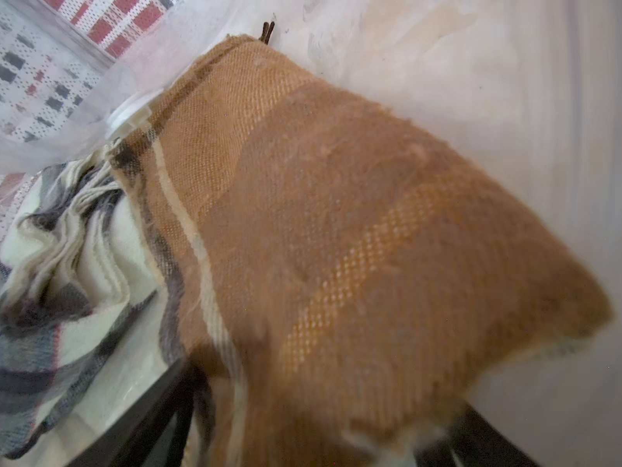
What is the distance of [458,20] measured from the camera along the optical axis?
15.3 cm

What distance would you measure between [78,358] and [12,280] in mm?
61

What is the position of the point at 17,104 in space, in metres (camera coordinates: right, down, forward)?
(-0.530, -0.215, 0.429)

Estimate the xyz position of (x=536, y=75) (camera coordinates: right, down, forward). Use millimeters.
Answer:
(100, -66, 123)

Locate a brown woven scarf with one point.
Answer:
[362,243]

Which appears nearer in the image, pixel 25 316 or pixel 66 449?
pixel 25 316

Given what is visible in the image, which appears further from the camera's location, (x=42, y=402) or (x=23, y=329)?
(x=42, y=402)

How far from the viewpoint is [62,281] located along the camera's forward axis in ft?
0.519

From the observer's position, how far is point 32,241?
6.59 inches

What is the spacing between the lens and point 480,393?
97mm

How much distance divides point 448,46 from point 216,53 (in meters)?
0.129

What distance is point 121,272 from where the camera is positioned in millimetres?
177

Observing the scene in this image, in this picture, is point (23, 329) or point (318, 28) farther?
point (318, 28)

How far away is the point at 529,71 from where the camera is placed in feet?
0.411

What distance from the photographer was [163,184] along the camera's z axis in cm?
13.5

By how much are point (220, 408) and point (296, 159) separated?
0.258 feet

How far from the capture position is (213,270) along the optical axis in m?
0.101

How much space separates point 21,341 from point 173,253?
4.22 inches
